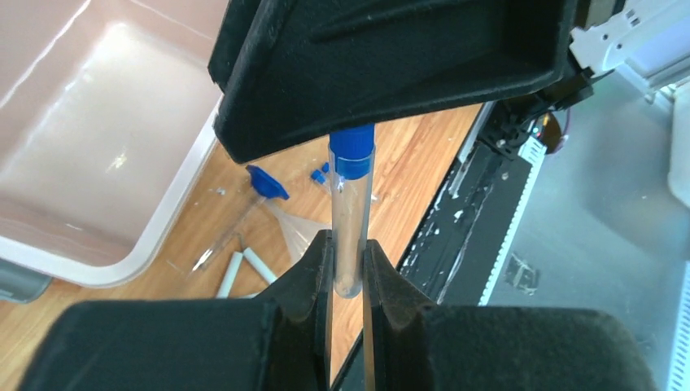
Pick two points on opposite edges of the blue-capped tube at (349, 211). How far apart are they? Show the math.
Physical span ≈ 1.2 cm
Edge pixels: (332, 211), (369, 211)
Span in pixels = 369 − 332 = 37 px
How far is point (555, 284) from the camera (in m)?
0.511
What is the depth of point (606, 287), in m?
0.540
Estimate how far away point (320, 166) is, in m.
0.445
